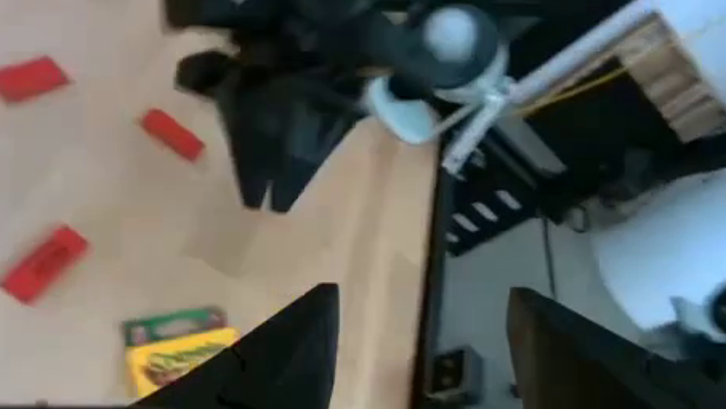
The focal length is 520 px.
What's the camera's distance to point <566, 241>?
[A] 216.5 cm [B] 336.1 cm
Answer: B
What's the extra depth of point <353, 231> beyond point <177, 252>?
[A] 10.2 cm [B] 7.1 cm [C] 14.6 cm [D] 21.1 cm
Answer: C
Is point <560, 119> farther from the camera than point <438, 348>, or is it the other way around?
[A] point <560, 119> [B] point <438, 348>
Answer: A
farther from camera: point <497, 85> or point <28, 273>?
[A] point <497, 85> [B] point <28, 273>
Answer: A
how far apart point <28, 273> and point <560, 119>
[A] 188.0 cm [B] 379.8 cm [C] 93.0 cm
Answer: B
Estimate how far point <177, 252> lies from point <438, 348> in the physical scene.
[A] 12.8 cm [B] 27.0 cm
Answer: B
